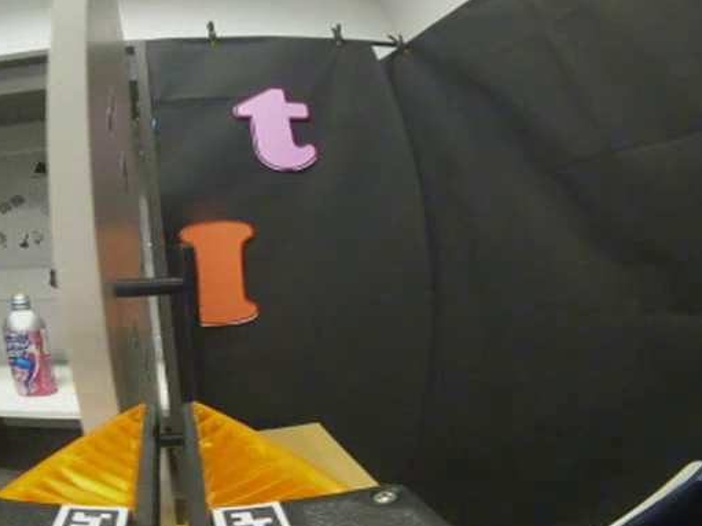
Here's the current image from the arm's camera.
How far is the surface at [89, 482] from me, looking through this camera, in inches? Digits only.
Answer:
2.8
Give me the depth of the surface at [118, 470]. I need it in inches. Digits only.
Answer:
3.2
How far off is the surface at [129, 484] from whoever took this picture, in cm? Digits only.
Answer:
7.5
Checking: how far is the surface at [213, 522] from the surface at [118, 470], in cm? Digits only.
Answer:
3.4
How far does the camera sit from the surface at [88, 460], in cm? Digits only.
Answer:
8.2
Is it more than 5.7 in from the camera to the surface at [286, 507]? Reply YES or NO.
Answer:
NO.
